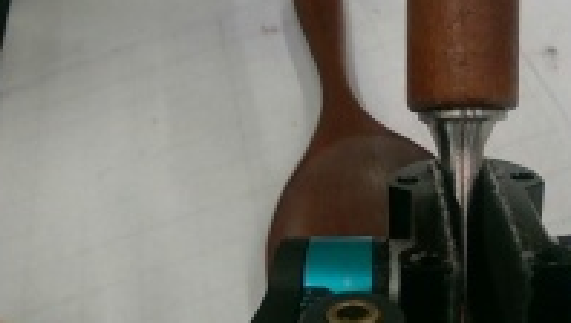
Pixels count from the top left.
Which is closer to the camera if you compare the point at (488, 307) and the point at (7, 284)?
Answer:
the point at (488, 307)
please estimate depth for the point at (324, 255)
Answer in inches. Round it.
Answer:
3 inches
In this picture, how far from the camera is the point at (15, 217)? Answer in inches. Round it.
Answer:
11 inches
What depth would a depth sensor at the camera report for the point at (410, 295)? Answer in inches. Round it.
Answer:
3 inches
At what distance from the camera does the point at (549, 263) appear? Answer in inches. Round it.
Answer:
3 inches
